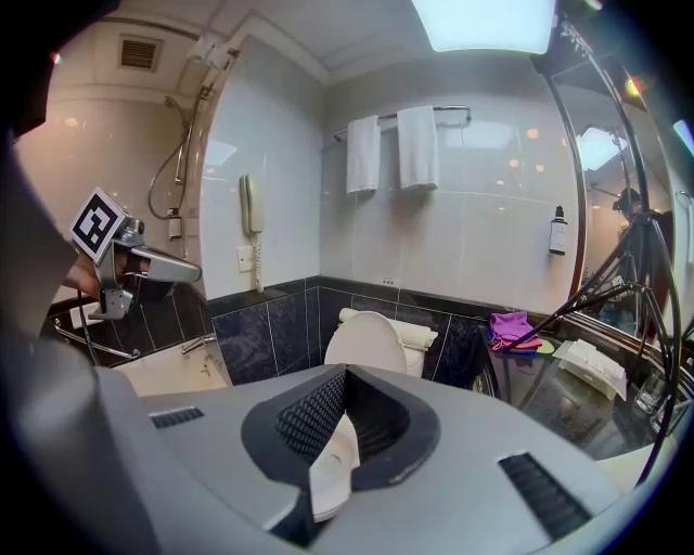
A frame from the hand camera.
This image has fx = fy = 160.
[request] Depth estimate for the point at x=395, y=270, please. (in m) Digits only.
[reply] 0.685
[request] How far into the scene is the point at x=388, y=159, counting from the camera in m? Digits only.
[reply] 0.597
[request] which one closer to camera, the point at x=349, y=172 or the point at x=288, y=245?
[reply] point at x=349, y=172
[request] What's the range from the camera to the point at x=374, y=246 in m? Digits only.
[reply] 0.714
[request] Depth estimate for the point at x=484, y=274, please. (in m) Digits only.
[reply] 0.501
